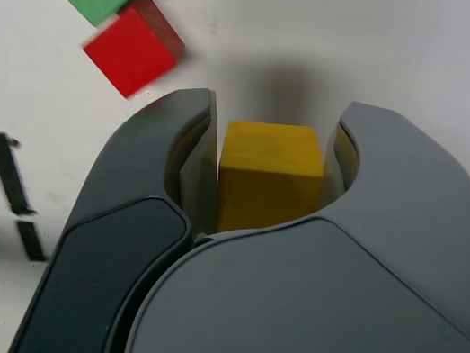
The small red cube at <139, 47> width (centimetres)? About 5.0 centimetres.
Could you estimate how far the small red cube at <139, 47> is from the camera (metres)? About 0.198 metres.
